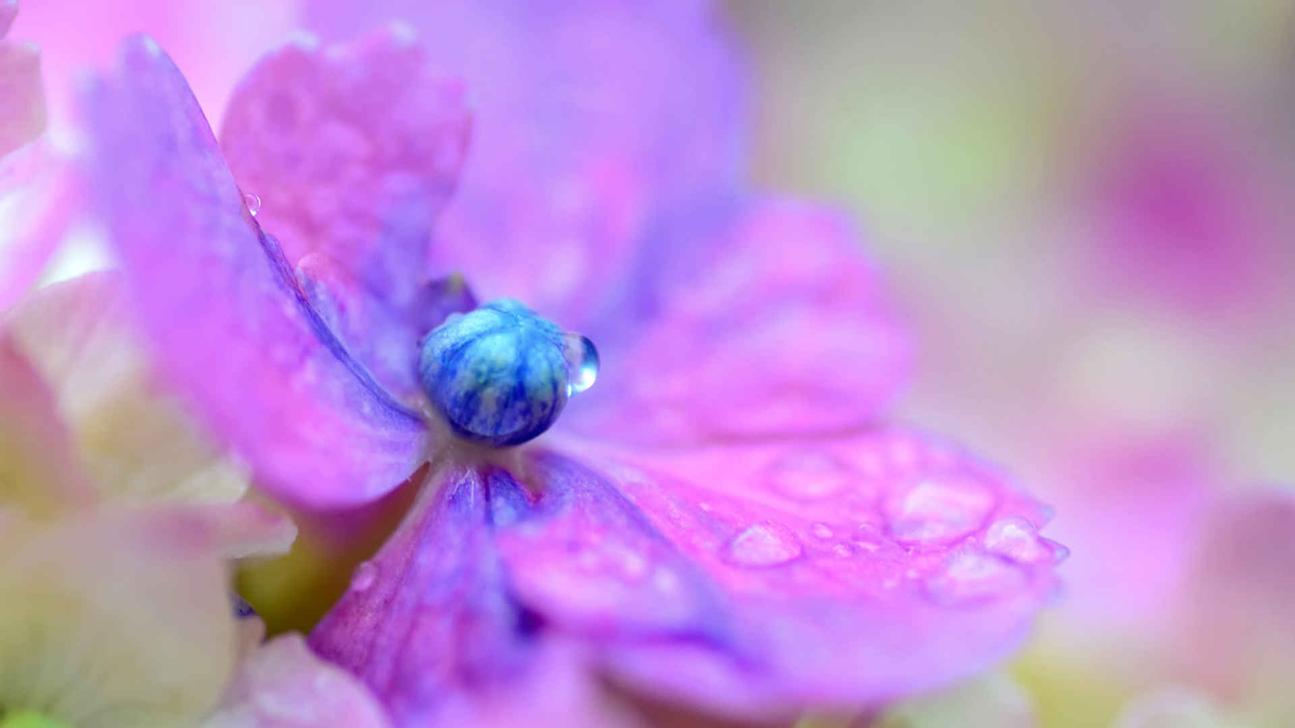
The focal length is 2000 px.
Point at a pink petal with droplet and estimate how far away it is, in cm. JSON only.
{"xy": [233, 302], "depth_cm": 4.4}
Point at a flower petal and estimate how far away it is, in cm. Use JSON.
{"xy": [706, 575], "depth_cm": 4.7}
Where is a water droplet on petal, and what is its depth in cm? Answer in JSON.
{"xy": [939, 511], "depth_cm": 5.3}
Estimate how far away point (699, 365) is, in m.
0.066
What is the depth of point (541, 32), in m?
0.071
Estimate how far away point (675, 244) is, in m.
0.068
